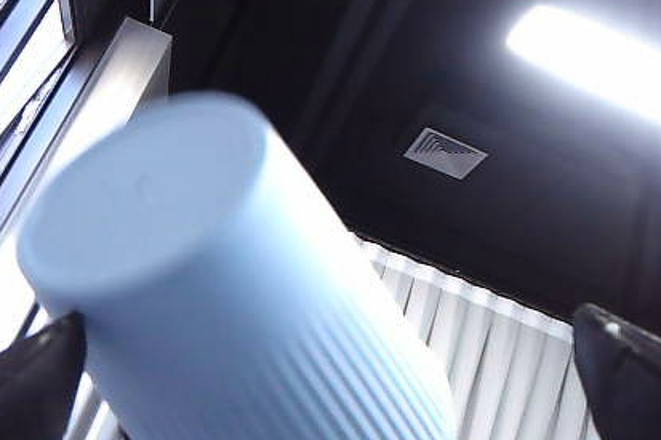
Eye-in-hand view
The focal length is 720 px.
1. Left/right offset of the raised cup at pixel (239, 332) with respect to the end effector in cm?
left by 1.7
